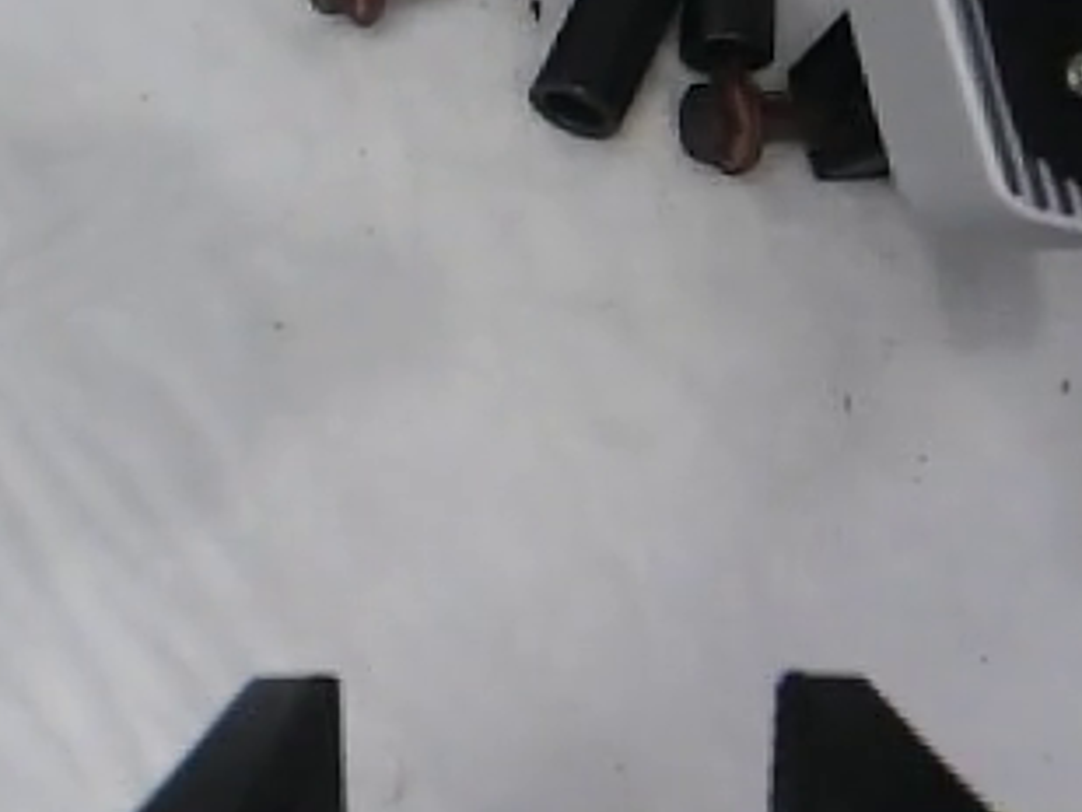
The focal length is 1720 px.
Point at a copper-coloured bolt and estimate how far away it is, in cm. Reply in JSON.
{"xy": [730, 120], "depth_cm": 31.5}
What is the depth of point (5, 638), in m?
0.268
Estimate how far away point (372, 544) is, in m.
0.289
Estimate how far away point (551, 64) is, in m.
0.307
